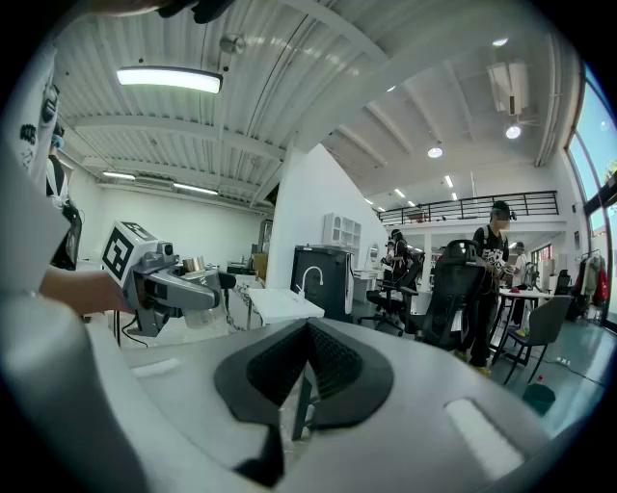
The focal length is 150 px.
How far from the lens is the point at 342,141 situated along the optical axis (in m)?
5.102

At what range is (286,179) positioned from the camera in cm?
176.6

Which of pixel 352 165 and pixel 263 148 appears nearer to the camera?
pixel 263 148

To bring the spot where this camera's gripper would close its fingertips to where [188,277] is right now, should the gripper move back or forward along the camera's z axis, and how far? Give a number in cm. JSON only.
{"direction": "forward", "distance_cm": 4.8}

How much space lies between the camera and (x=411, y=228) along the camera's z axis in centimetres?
525.6

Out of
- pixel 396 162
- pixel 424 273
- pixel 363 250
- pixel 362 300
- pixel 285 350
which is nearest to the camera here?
pixel 285 350

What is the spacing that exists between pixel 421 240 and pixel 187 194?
8.269m

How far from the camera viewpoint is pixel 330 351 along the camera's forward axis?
80 millimetres

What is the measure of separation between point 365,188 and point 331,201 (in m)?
4.776

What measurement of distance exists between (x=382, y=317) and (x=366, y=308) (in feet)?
2.750

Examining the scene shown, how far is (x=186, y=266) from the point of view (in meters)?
0.170

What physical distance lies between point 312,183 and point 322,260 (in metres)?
1.895

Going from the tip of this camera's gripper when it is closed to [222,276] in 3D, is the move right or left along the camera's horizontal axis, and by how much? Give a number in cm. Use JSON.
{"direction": "left", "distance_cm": 13.6}

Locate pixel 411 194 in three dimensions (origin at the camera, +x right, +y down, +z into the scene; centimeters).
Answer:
(448.0, -222.9, 543.2)

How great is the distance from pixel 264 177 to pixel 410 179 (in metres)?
5.774

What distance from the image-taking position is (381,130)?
4.397 metres

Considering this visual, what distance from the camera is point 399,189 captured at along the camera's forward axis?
581.4 centimetres

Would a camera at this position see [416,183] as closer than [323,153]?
No

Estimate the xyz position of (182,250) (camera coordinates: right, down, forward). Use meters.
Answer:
(-3.723, 0.155, 3.481)

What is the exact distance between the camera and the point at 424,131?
3715mm

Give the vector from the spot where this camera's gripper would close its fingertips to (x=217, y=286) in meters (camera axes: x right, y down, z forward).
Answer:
(-0.127, 0.007, 0.081)

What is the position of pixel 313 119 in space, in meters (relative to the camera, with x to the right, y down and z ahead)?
(0.050, -1.378, 1.295)

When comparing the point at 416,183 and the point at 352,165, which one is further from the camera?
the point at 352,165

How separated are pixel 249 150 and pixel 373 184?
6337 millimetres

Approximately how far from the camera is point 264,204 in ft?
14.268

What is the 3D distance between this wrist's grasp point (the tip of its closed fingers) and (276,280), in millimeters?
1674

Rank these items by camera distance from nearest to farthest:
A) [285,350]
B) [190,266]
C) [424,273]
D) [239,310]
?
[285,350] < [190,266] < [239,310] < [424,273]
